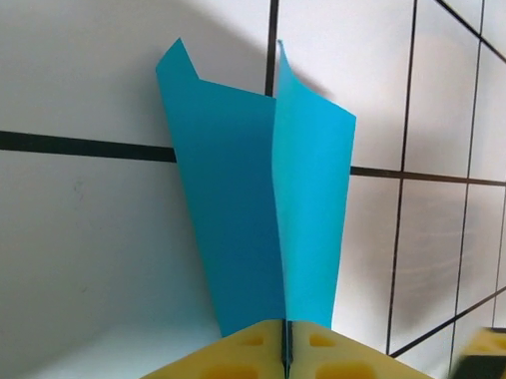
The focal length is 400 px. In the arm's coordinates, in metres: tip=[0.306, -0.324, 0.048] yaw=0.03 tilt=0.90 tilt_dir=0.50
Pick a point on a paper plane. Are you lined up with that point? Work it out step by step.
Paper plane: at (254, 215)
Going straight down, the gripper lands at: (192, 301)
Offset right in the image ~ 0.014 m
Offset up in the image ~ 0.026 m
Image right, in the arm's axes = (cos(yaw), sin(yaw)) = (cos(0.03), sin(0.03)) = (1.000, 0.030)
Image up, in the arm's axes = (-sin(yaw), cos(yaw)) = (-0.030, 1.000)
Move = offset right * image right + offset up * image up = 0.014 * (1.000, 0.030) + 0.026 * (-0.030, 1.000) = (0.013, 0.026) m
New position = tip + move = (0.306, -0.324) + (0.013, 0.026) = (0.319, -0.298) m
Length of the move = sqrt(0.013**2 + 0.026**2) = 0.029 m
Lined up (within 0.02 m)? 0.029 >= 0.02, so no
